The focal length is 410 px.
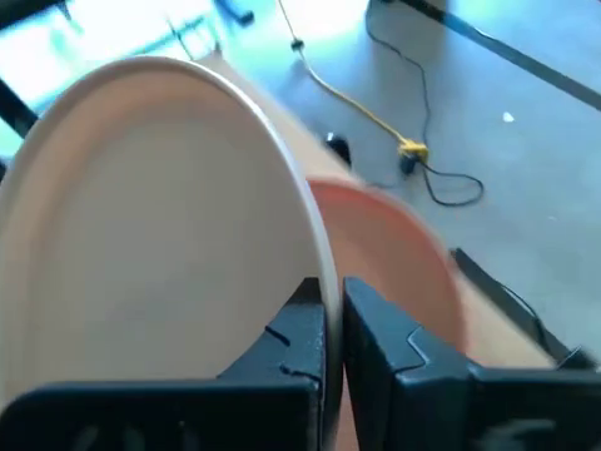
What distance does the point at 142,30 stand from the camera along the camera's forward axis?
208.0 cm

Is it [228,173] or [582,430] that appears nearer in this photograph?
[582,430]

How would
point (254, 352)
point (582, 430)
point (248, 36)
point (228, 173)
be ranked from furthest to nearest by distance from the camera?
point (248, 36)
point (228, 173)
point (254, 352)
point (582, 430)

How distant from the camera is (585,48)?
5.511 ft

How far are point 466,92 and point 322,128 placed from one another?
605 mm

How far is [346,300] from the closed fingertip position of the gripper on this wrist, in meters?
0.017

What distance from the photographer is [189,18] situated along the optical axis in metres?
2.151

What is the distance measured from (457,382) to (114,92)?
0.527ft

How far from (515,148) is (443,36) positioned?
2.289ft

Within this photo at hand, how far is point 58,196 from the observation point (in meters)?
0.183

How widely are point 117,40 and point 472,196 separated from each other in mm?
1883

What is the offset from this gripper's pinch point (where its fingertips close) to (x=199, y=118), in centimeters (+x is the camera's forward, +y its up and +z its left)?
(3.4, 5.7, 4.4)

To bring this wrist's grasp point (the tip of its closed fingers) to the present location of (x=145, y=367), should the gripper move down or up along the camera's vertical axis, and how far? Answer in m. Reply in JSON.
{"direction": "down", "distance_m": 0.036}

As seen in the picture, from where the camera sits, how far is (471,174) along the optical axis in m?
1.460

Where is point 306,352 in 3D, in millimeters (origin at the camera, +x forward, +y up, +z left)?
(66, -21, -1)

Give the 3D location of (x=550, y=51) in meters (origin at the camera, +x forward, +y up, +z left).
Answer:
(1.701, 0.724, -1.042)

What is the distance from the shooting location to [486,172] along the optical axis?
1.457 meters

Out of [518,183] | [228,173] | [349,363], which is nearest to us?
[349,363]

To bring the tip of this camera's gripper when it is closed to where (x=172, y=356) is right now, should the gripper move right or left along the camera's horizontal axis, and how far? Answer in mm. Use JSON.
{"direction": "left", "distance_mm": 56}

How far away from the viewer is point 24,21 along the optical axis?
0.631 meters

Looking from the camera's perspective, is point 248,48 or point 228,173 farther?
point 248,48

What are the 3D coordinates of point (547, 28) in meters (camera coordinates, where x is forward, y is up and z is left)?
(1.774, 0.859, -1.076)

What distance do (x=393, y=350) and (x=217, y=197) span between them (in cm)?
9.1

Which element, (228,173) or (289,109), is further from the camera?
(289,109)

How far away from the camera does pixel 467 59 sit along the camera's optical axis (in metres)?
1.758

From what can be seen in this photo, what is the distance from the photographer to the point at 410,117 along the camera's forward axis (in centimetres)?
164.6

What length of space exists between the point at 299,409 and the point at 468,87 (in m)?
1.874
